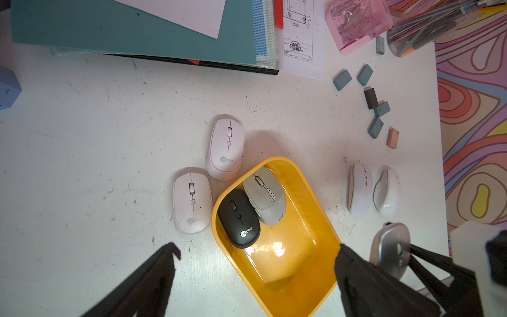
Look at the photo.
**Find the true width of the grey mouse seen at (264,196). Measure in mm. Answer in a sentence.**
The grey mouse seen at (264,196) measures 60 mm across.

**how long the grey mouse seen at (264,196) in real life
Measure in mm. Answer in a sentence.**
Based on the photo, the length of the grey mouse seen at (264,196) is estimated at 91 mm.

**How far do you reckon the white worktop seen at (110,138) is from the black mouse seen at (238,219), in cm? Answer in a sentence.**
The 3D distance between the white worktop seen at (110,138) and the black mouse seen at (238,219) comes to 22.8 cm.

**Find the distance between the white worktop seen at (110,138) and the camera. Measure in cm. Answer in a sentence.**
The depth of the white worktop seen at (110,138) is 26.4 cm.

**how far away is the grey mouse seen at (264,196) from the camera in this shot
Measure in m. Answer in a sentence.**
The grey mouse seen at (264,196) lies at roughly 0.294 m from the camera.

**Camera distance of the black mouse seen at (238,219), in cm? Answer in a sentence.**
In camera coordinates, the black mouse seen at (238,219) has a depth of 29.7 cm.

